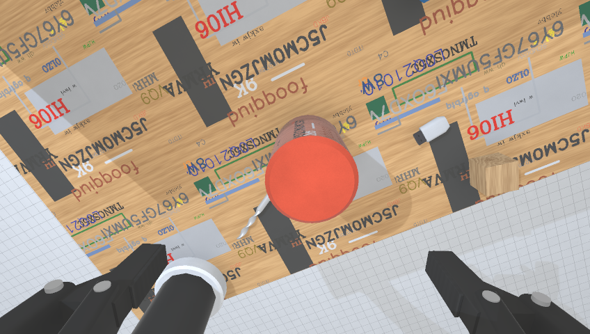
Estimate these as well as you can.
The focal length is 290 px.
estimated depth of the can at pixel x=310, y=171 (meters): 0.223
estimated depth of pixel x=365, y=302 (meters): 1.217
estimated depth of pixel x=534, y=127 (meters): 0.319
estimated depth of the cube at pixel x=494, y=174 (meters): 0.303
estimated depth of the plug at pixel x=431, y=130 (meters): 0.313
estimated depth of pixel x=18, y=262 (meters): 1.184
